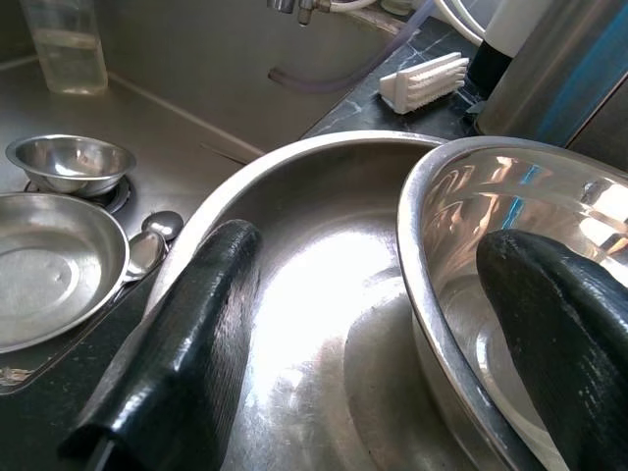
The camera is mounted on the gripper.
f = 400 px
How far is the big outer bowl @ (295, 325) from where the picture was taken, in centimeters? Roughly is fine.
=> Roughly 13 centimeters
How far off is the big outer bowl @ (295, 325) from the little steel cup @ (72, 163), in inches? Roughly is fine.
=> Roughly 17 inches
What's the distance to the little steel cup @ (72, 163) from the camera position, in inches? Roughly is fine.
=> Roughly 18 inches
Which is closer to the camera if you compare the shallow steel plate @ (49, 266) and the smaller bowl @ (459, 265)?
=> The smaller bowl
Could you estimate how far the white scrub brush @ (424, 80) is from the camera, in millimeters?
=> Roughly 245 millimeters
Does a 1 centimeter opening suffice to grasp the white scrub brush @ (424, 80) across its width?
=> No
